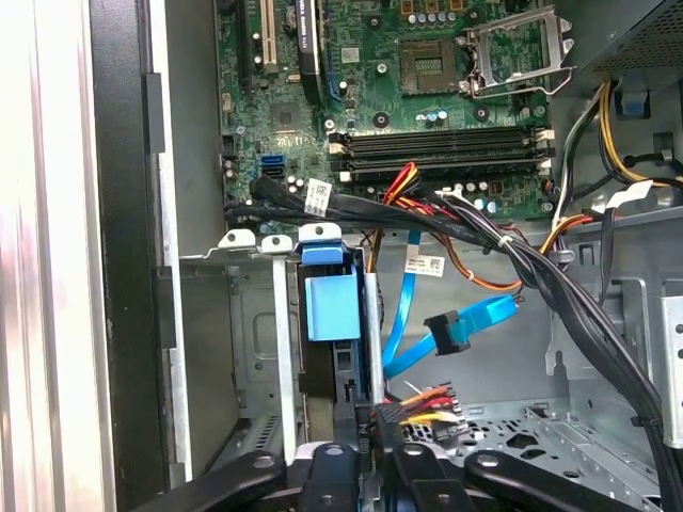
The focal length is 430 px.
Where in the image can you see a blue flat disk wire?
[448, 330]

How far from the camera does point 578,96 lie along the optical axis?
12.79 inches

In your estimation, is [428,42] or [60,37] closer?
[428,42]

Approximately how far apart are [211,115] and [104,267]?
0.569 ft

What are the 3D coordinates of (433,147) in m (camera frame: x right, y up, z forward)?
(0.069, 0.083, 0.310)

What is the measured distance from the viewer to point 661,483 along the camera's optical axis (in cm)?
19.2

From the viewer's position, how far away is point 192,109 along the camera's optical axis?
248mm

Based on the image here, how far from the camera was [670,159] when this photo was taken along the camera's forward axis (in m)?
0.317

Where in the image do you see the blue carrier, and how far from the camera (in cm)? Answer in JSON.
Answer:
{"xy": [332, 307], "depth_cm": 17.5}

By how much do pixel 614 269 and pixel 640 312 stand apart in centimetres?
2.9

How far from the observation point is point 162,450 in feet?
0.521

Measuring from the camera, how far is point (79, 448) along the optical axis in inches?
13.20

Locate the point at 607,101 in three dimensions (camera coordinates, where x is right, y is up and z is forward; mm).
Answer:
(190, 112, 296)

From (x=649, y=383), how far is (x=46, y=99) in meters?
0.452

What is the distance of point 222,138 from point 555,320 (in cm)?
26.2

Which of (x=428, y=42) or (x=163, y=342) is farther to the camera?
(x=428, y=42)

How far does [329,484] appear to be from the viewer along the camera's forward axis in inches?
3.73

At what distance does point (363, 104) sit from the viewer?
0.318m
